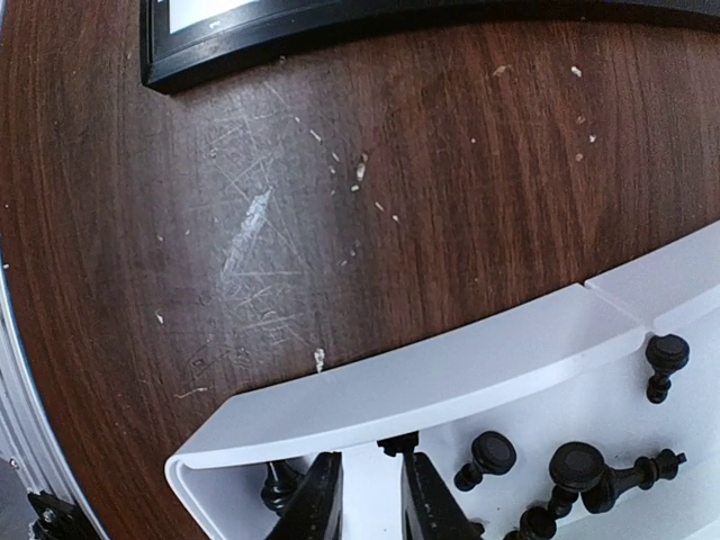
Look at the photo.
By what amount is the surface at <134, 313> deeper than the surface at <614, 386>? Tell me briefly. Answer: Approximately 1.0 inches.
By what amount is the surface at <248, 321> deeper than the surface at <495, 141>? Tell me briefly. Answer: Approximately 0.8 inches.
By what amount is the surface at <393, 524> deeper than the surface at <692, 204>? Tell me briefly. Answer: Approximately 1.3 inches.
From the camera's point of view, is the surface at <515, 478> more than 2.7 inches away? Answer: Yep.
